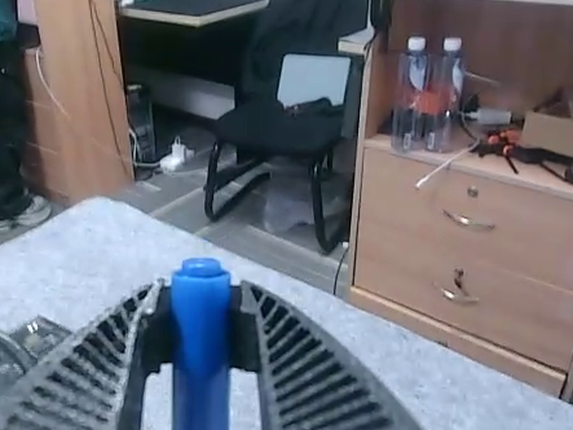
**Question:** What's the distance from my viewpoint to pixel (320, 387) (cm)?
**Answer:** 9.8 centimeters

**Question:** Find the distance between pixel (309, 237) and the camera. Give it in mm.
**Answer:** 2034 millimeters

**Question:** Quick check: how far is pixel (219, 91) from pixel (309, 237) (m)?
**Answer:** 0.976 meters

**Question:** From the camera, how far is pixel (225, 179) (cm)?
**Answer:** 224.2 centimeters

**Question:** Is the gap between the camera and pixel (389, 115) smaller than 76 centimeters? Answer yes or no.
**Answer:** No

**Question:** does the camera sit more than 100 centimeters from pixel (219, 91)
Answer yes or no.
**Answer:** Yes

